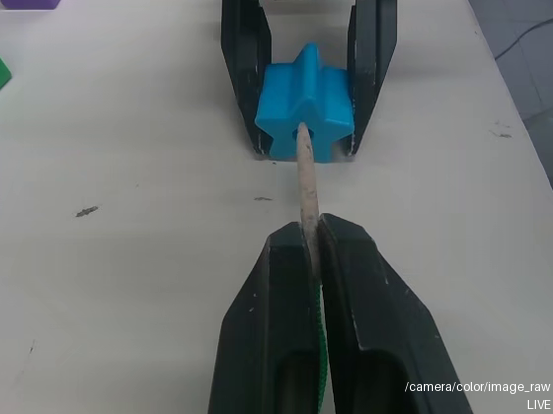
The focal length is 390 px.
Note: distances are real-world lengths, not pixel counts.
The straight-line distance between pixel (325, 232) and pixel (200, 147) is 7.8 cm.
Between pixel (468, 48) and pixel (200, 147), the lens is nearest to pixel (200, 147).
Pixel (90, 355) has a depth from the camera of 10.7 cm.
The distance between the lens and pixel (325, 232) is 8.7 cm.
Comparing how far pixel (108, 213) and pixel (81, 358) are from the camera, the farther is pixel (108, 213).
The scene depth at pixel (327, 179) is 13.8 cm.
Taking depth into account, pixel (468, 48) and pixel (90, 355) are 19.3 cm apart.
